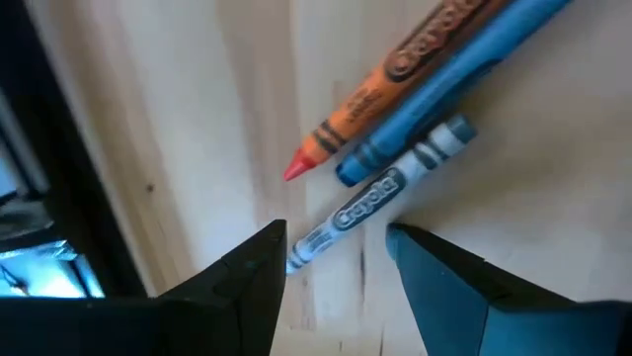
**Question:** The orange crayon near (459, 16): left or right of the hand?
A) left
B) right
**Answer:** B) right

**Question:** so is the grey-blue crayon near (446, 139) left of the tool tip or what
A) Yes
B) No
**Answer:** B) No

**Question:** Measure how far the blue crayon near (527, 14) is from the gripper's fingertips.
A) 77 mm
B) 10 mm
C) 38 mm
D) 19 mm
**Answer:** A) 77 mm

